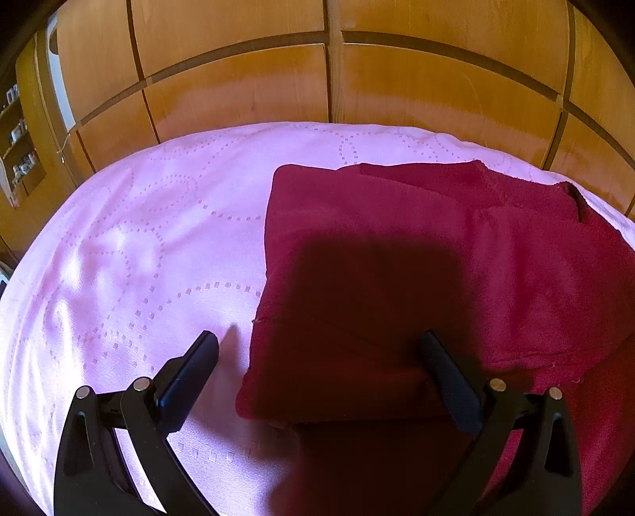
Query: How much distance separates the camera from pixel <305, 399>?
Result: 82 millimeters
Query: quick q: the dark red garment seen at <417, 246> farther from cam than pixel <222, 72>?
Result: Nope
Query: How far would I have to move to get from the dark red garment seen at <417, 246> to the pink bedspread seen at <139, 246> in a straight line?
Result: 219 millimeters
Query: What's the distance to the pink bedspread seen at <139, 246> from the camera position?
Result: 175 millimeters
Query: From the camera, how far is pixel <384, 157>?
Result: 227 millimeters
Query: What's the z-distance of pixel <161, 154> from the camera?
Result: 281 millimeters
